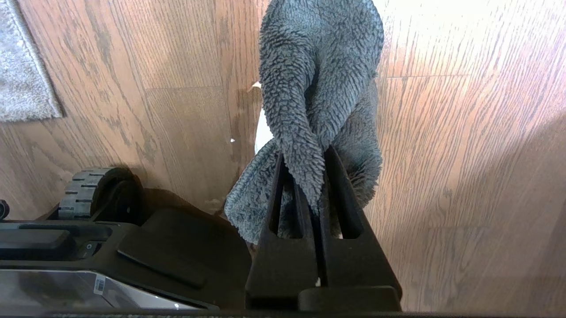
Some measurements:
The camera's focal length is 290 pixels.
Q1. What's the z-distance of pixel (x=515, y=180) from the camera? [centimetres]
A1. 53.6cm, roughly.

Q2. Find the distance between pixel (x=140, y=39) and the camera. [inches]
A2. Roughly 16.6in.

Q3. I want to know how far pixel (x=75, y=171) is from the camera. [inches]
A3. I'd estimate 21.3in.

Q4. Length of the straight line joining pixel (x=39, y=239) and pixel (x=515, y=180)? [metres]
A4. 0.779m or so.

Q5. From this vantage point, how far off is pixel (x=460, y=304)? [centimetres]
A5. Maybe 72.0cm.

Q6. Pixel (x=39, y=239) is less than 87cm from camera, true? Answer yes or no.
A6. Yes

